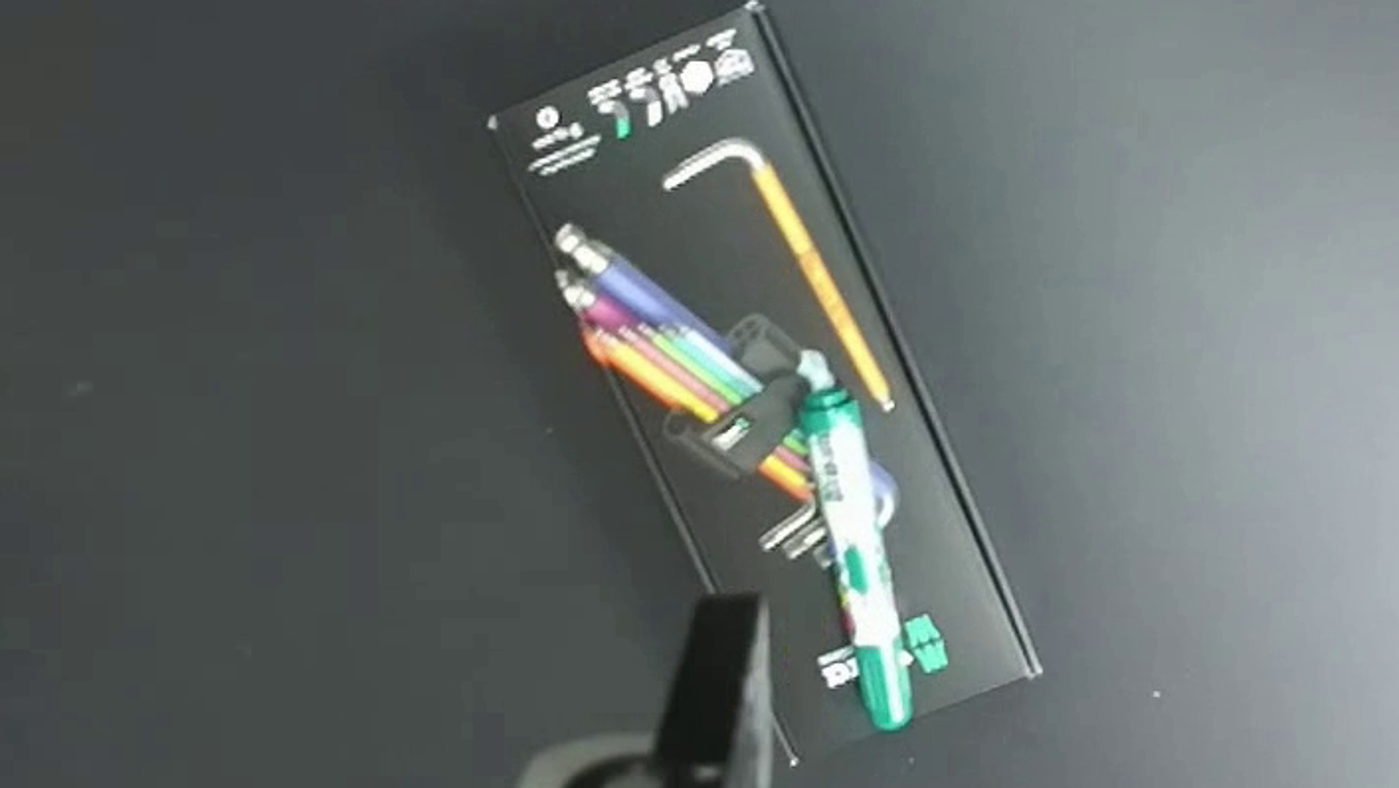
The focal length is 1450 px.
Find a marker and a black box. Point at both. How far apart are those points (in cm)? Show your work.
Marker: at (828, 418), depth: about 46.4 cm
Black box: at (659, 151), depth: about 46.2 cm
Difference across the image: about 10.0 cm
Depth difference = 46.4 - 46.2 = 0.2 cm
Distance = sqrt(difference across the image^2 + depth difference^2) = sqrt(10.0^2 + 0.2^2) = 10.0 cm
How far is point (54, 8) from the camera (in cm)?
48.8
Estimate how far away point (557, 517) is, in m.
0.53
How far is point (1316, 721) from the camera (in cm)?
54.3
